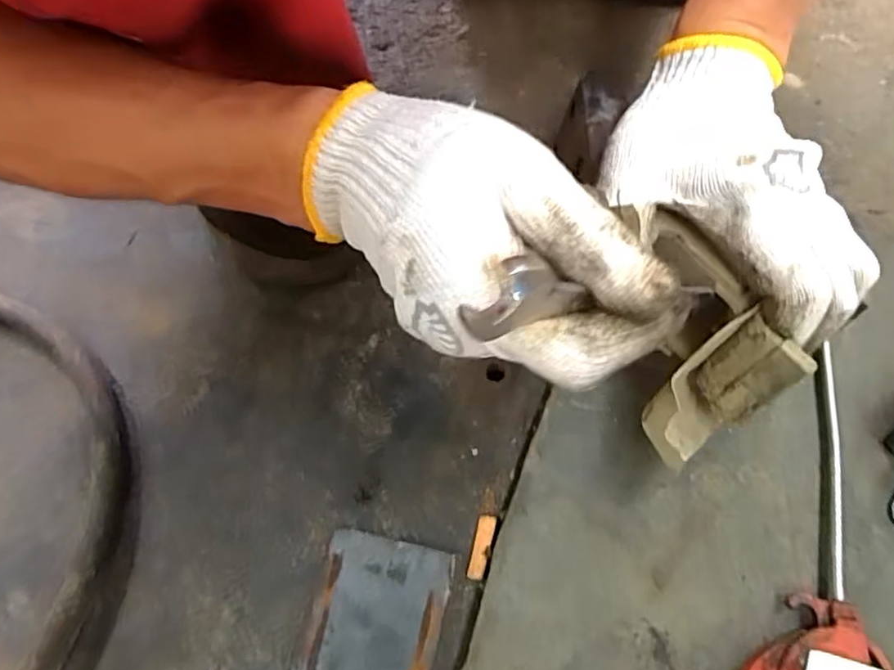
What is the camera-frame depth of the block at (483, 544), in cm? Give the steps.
Opposite edges: (489, 514), (472, 581)
Actual span across the line of sight ≈ 3.9 cm
Span in the image = √((489 - 472)² + (581 - 514)²) = 69 px
Focal length ≈ 620 px
Distance = focal length · actual span / span in the image = 620 · 3.9 / 69 = 35.0 cm
